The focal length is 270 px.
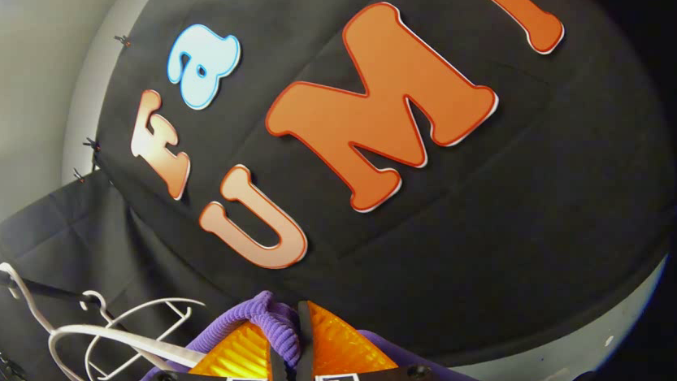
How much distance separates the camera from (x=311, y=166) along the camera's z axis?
547mm

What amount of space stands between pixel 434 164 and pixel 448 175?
3.6 cm

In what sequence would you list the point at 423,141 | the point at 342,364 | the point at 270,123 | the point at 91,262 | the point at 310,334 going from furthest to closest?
the point at 91,262, the point at 270,123, the point at 423,141, the point at 310,334, the point at 342,364

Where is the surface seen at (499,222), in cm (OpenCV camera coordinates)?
(34.2, 7.3, 46.7)

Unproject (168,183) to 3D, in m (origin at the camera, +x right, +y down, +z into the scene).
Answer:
(-0.552, -0.029, 0.720)

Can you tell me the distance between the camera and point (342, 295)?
0.676 m

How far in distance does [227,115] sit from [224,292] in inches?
28.08

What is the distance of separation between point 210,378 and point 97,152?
1.330 metres

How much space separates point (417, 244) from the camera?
54.6 cm

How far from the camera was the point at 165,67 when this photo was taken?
22.26 inches

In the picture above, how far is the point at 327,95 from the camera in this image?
477 mm

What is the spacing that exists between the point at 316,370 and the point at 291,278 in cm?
67.7

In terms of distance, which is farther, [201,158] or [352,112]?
[201,158]

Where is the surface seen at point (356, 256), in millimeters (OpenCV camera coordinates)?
(47, 177, 605)

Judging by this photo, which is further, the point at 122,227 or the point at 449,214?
the point at 122,227

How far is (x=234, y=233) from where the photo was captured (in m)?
0.702

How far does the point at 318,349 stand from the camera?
0.292 feet

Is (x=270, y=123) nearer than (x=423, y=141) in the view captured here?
No

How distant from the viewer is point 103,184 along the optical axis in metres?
0.816

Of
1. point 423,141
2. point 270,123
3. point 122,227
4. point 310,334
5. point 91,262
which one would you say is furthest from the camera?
point 122,227

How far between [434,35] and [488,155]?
0.262 m

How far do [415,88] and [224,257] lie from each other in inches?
30.07

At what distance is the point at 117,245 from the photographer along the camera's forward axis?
722 millimetres
